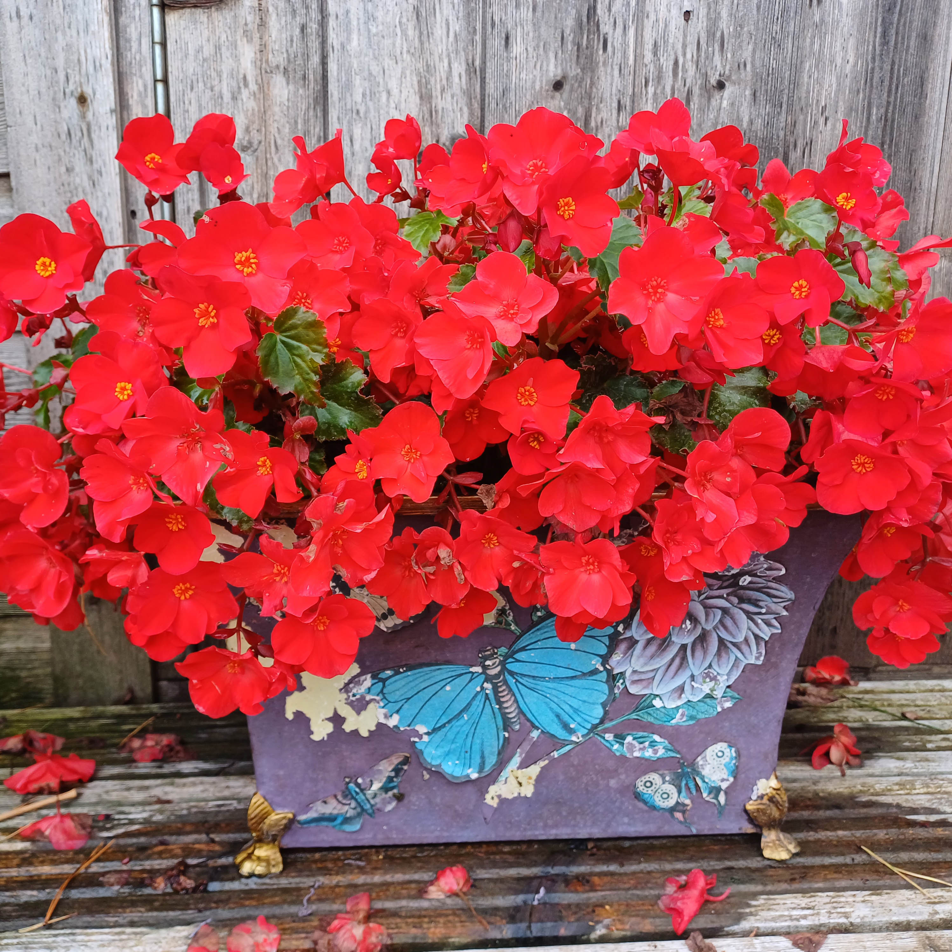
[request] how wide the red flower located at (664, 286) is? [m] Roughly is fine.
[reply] 0.06 metres
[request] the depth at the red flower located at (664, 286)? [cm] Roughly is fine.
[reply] 52 centimetres
